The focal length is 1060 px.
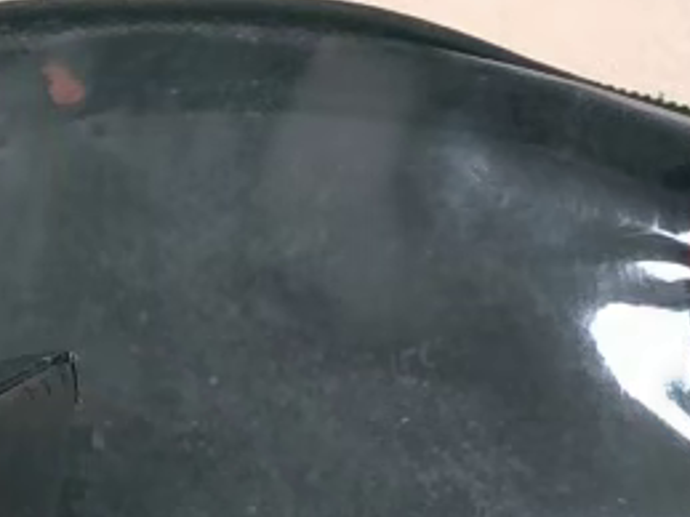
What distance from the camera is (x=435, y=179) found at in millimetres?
117

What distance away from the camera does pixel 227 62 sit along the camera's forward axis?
0.122 meters

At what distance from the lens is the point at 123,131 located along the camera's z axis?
122mm

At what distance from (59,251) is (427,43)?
4.7 cm

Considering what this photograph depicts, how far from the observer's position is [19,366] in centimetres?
10.1

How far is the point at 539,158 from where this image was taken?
11.6cm

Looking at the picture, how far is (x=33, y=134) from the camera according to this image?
123 mm

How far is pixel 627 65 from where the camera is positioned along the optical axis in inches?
5.68

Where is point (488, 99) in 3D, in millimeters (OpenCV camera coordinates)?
(16, -17, 117)

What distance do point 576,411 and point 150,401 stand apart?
0.044 meters

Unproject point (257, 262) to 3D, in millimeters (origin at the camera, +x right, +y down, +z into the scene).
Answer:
(-10, 1, 116)

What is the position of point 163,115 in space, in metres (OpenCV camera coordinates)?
(-0.021, -0.016, 0.123)

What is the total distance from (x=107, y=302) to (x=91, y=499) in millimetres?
22

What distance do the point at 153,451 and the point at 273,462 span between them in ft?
0.040

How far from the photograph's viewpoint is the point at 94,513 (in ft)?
0.334

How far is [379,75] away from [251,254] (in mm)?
25

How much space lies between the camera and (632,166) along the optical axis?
0.114 meters
